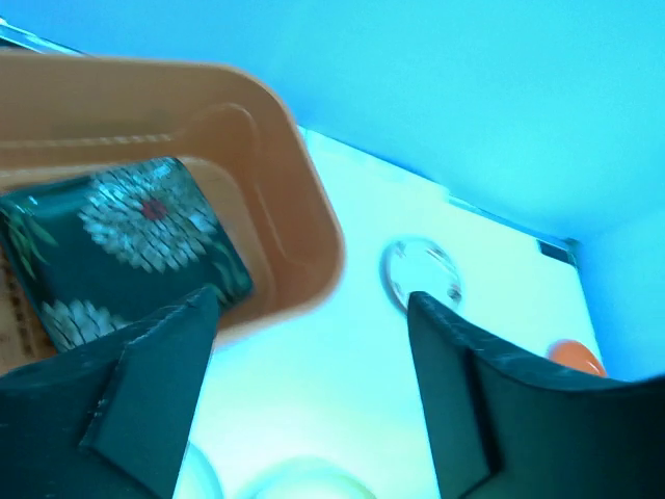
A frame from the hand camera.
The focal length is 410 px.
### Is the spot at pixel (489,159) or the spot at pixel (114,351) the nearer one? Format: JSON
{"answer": "spot at pixel (114,351)"}

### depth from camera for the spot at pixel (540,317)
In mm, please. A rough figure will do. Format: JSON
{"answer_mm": 768}

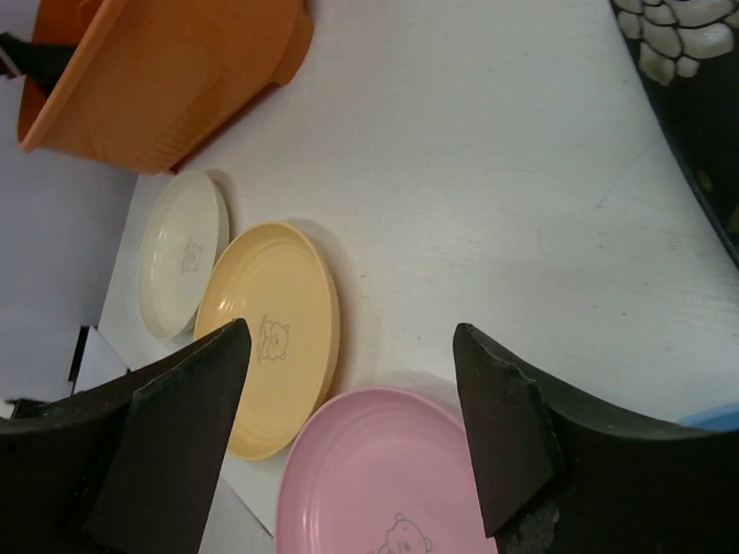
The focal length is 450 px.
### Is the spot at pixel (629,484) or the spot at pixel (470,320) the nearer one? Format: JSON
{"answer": "spot at pixel (629,484)"}

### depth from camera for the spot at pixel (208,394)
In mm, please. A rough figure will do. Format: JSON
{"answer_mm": 114}

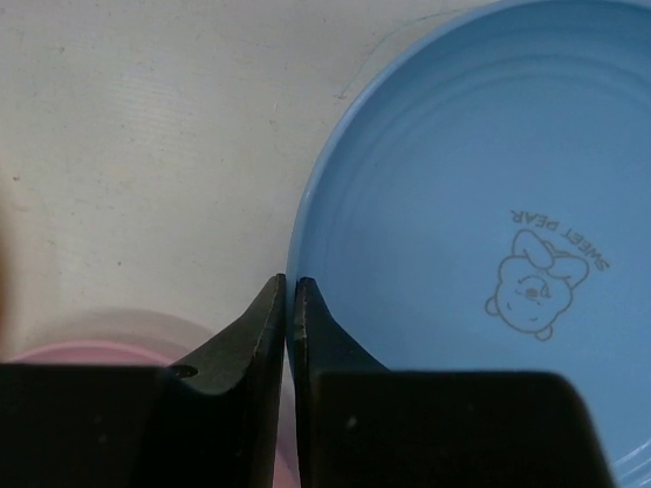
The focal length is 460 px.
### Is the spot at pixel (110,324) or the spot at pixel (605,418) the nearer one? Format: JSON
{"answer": "spot at pixel (605,418)"}

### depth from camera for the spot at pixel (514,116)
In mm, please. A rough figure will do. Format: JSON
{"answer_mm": 162}

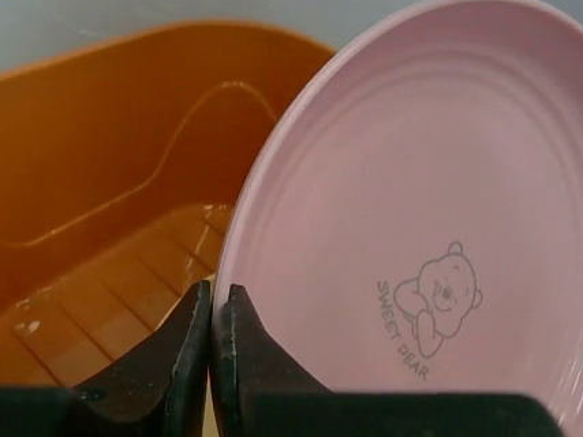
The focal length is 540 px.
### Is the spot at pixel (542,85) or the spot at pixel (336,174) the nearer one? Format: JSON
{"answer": "spot at pixel (336,174)"}

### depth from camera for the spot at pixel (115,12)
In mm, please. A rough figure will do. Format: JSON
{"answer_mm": 357}

